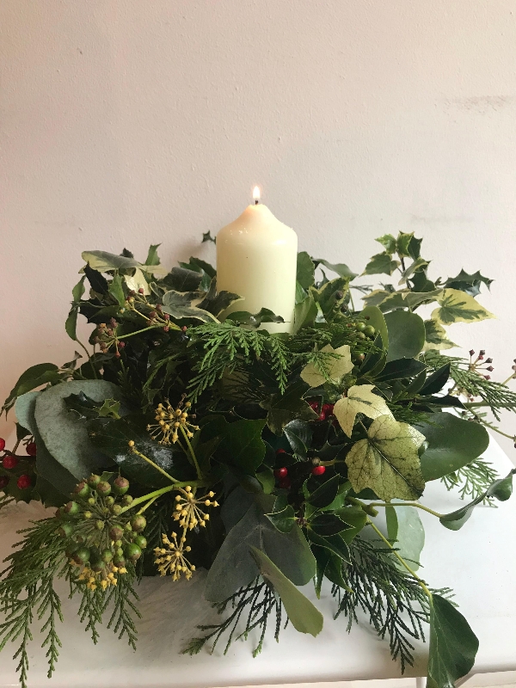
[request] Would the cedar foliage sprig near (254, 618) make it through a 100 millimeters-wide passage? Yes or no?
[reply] Yes.
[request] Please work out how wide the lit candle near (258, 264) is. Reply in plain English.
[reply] The physical width of the lit candle near (258, 264) comes out to 72 millimeters.
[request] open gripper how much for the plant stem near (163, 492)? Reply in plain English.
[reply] Measured across, the plant stem near (163, 492) comes to 5 millimeters.
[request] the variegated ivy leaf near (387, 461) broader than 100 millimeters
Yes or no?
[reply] No.
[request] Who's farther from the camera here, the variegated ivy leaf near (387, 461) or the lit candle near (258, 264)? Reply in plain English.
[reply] Of the variegated ivy leaf near (387, 461) and the lit candle near (258, 264), the more distant from the viewpoint is the lit candle.
